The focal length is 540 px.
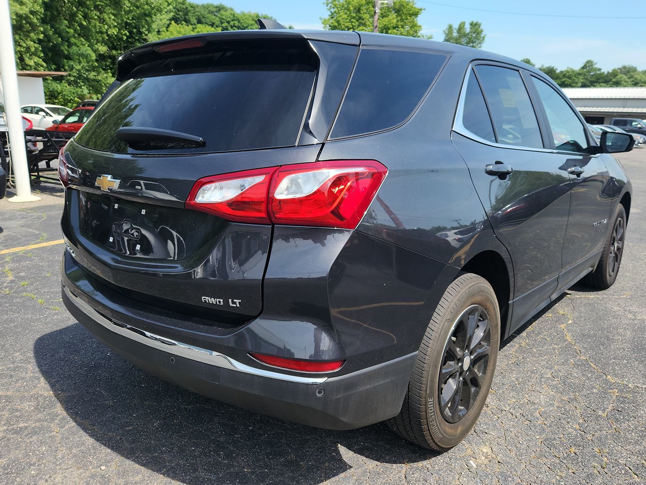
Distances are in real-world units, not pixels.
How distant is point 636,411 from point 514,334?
41.1 inches

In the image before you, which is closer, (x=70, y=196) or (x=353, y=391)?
(x=353, y=391)

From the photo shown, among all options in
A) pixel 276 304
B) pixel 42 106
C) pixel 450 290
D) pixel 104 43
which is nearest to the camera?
pixel 276 304

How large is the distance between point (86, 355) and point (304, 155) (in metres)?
2.23

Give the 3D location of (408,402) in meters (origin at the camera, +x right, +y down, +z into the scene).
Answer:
(0.34, 0.64, 2.16)

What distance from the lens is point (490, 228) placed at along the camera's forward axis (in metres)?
2.42

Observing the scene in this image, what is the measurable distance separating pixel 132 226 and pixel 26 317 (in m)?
2.18

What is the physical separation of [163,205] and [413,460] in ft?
4.96

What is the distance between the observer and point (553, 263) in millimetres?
3286

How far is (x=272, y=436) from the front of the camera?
2549 millimetres

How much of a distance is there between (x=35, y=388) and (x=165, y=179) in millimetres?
1664

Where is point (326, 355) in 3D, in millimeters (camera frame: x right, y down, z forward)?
(13, 369, 1785)

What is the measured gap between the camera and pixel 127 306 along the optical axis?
7.21 feet

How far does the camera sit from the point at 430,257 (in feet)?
6.78

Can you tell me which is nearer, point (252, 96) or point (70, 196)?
point (252, 96)

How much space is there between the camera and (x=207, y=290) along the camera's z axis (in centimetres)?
191

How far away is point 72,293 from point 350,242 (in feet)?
4.88

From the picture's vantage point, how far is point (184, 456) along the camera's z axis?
239cm

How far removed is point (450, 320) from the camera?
2.19 meters

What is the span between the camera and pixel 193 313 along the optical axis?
6.59 feet

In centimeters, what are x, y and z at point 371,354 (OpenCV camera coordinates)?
(17, 39, 191)

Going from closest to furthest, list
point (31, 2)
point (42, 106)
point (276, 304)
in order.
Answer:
point (276, 304)
point (42, 106)
point (31, 2)

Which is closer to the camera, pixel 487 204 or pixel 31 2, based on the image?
pixel 487 204
